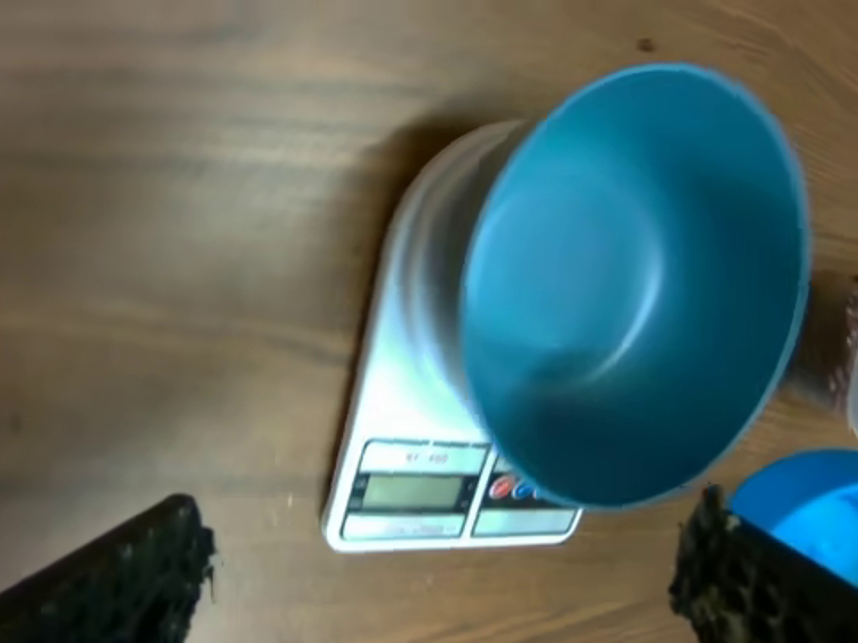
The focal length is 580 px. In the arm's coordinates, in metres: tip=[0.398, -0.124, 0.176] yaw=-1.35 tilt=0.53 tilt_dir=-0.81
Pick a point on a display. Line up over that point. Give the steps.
Display: at (428, 492)
Going straight down, the gripper lands at: (264, 328)
Offset right in the picture ≈ 0.071 m
Offset up in the picture ≈ -0.086 m
Picture right, in the arm's axes = (cos(yaw), sin(yaw)) = (cos(-1.35), sin(-1.35)) = (0.219, -0.976)
Picture up, in the arm's axes = (-sin(yaw), cos(yaw)) = (0.976, 0.219)
Move = offset right * picture right + offset up * picture up = 0.071 * (0.219, -0.976) + (-0.086) * (0.976, 0.219) = (-0.068, -0.088) m
Target = tip + move = (0.398, -0.124) + (-0.068, -0.088) = (0.330, -0.212) m
Length of the move = sqrt((-0.068)^2 + (-0.088)^2) = 0.111 m
Lined up to begin with (within 0.02 m)? 0.111 >= 0.02, so no
